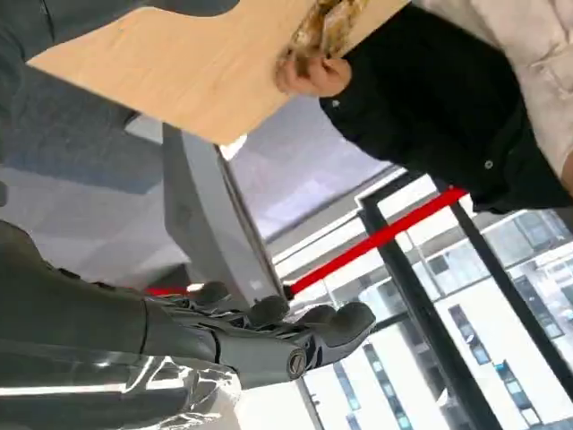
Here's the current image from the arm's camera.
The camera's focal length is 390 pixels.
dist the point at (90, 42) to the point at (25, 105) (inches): 46.3
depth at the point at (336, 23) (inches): 21.0
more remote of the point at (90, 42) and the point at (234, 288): point at (234, 288)
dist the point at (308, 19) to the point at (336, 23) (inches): 1.5
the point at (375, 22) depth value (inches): 23.5
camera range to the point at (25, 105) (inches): 52.5
